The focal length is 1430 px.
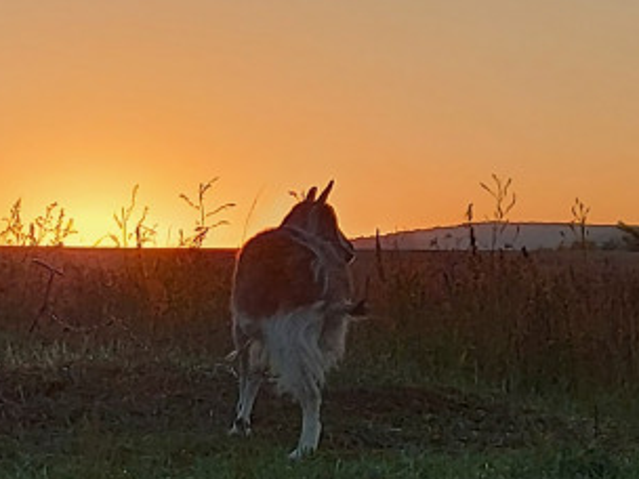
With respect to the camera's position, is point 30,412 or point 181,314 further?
point 181,314

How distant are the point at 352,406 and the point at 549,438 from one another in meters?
1.35

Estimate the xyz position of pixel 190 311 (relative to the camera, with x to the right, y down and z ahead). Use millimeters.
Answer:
(-1201, 673, 13246)

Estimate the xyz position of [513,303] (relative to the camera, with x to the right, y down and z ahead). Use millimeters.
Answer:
(1650, 546, 12343)

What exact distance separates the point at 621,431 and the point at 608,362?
77.2 inches

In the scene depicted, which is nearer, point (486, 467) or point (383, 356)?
point (486, 467)

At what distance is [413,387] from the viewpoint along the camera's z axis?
33.8 ft

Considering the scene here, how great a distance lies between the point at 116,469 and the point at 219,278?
6.80 metres

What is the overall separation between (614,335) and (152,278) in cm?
447

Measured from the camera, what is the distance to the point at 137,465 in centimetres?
745

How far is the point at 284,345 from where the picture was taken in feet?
27.1

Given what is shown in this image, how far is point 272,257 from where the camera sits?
8594mm

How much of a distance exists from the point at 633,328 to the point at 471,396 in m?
2.12

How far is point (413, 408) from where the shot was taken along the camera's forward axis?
9.69 m

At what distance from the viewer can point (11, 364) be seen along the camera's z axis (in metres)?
10.2

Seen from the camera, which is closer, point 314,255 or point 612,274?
point 314,255

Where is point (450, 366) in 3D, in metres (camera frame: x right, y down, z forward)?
(1.08, 1.05, 11.93)

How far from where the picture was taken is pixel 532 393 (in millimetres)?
11207

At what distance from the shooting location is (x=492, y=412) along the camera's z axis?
9.78 meters

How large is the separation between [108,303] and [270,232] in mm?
5036

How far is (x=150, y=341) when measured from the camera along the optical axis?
12.1m
